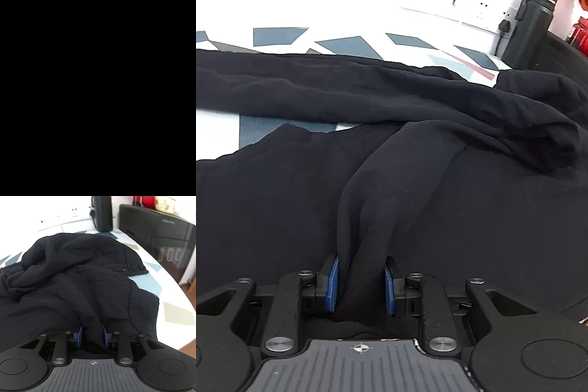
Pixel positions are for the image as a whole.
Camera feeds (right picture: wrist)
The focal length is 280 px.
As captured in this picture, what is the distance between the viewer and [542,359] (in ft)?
0.17

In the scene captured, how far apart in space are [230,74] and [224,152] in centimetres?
11.0

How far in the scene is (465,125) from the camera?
10.26 inches

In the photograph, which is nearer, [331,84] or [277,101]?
[277,101]

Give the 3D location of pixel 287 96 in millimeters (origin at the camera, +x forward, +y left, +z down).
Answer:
(236, 96, -94)

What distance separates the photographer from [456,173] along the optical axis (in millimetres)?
232

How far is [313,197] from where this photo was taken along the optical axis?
17.8cm

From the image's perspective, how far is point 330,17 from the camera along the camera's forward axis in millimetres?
463

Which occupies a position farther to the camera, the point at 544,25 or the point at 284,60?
the point at 544,25

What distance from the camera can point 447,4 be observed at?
0.52m

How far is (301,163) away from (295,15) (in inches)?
16.32

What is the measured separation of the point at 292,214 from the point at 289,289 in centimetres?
8.8

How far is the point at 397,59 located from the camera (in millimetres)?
427

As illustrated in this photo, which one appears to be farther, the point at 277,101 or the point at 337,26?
the point at 337,26

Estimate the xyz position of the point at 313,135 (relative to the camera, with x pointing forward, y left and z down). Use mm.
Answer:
(228, 66, -52)

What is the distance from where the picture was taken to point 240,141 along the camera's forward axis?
21.5 cm

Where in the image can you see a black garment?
[490,211]

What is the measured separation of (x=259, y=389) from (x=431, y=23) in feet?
2.21
